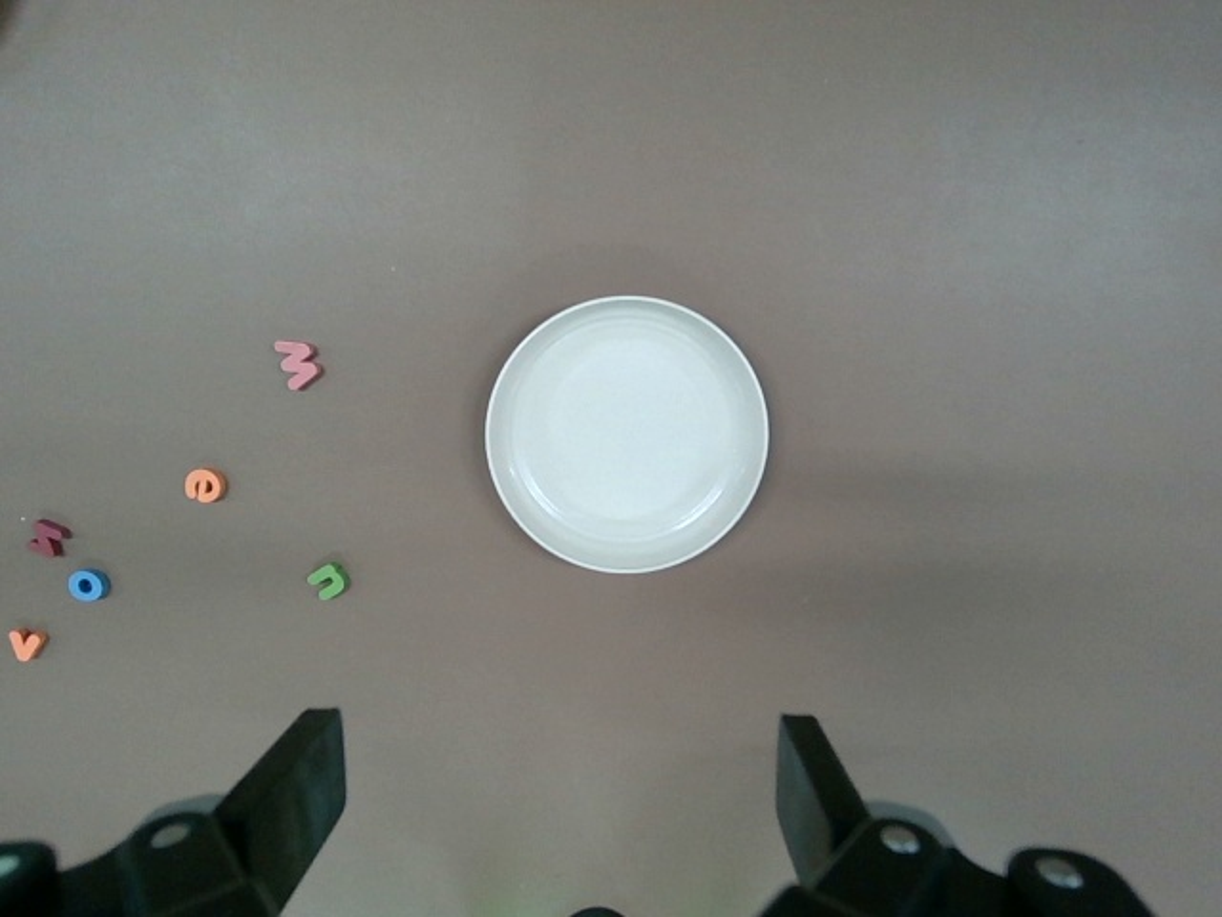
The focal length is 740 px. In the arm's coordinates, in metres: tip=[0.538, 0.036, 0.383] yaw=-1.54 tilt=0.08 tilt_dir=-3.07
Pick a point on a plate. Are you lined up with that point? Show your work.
Plate: pixel (625, 434)
Going straight down, the gripper lands at: (593, 440)
Error right in the image ≈ 0.023 m
Error up in the image ≈ 0.004 m
Image right, in the arm's axes = (cos(yaw), sin(yaw)) = (cos(-1.54), sin(-1.54)) = (0.031, -1.000)
Image up, in the arm's axes = (-sin(yaw), cos(yaw)) = (1.000, 0.031)
Move = error right · image right + error up · image up = 0.023 · (0.031, -1.000) + 0.004 · (1.000, 0.031) = (0.005, -0.023) m
New position = tip + move = (0.538, 0.036) + (0.005, -0.023) = (0.543, 0.013) m
Distance to move = √(0.005² + (-0.023)²) = 0.024 m
Lined up (within 0.02 m)? 0.024 ≥ 0.02, so no
